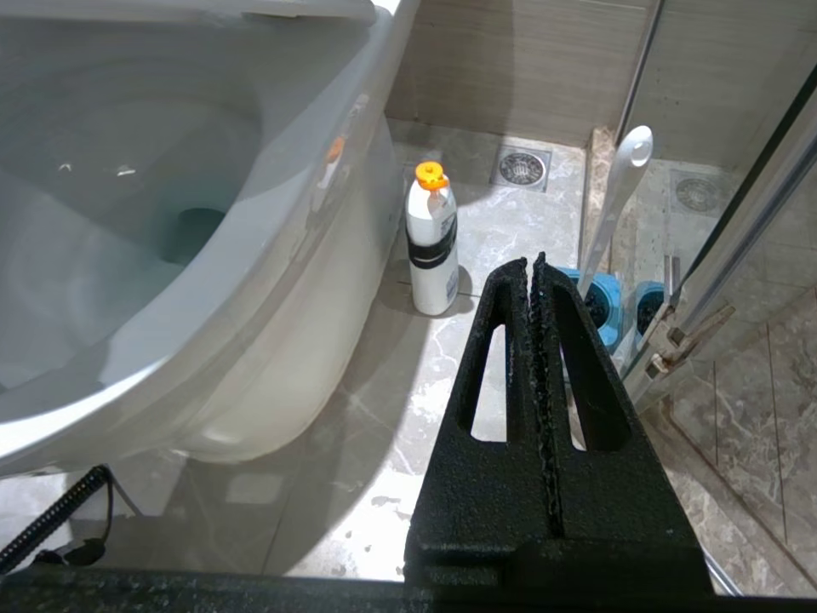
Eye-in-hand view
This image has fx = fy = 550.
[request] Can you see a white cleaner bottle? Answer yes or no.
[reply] yes
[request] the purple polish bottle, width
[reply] I can't see the purple polish bottle here.
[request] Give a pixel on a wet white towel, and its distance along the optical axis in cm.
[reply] This image doesn't seem to have a wet white towel in it.
